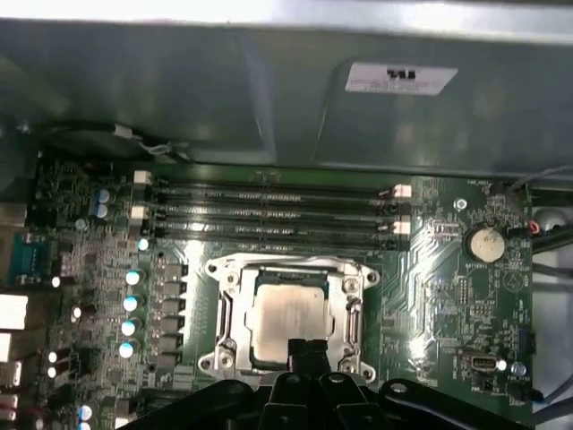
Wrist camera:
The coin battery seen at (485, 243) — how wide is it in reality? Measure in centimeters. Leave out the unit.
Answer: 2.4
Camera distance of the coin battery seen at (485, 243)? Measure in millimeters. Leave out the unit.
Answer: 205
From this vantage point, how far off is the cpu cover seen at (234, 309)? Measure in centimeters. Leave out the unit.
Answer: 20.4
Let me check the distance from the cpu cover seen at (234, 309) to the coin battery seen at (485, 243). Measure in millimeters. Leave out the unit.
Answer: 151
